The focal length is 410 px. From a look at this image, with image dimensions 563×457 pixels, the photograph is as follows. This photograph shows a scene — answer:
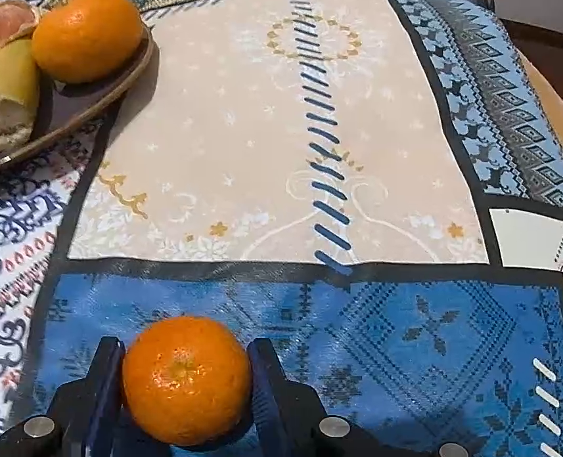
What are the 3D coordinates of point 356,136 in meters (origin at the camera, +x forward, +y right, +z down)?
(0.175, 0.034, -0.040)

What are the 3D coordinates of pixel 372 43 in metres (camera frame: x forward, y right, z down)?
(0.214, 0.057, -0.105)

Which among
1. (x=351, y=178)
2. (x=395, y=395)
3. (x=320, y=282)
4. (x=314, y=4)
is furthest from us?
(x=314, y=4)

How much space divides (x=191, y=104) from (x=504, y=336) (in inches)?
6.63

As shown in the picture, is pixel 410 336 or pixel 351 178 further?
pixel 351 178

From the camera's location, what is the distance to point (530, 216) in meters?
0.156

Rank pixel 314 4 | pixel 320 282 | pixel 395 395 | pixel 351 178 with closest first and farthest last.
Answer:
pixel 395 395 → pixel 320 282 → pixel 351 178 → pixel 314 4

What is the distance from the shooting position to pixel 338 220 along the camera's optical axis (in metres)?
0.151

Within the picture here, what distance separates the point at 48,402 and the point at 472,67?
0.267 m

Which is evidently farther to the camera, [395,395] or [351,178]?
[351,178]

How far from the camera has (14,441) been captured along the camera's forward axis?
0.058 metres

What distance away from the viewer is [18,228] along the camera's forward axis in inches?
5.67

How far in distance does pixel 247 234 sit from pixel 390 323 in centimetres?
6.0

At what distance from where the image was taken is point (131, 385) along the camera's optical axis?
0.313 ft

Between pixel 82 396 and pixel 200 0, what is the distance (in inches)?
10.91

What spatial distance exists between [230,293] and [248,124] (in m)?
0.081

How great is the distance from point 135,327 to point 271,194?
0.071 m

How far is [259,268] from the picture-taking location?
14.0 centimetres

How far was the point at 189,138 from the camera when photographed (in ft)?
0.573

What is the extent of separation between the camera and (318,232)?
148 mm

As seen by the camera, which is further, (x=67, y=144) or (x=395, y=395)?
(x=67, y=144)

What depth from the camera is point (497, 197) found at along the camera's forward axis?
0.524 feet

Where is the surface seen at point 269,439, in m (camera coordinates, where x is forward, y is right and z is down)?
(0.084, -0.001, 0.048)
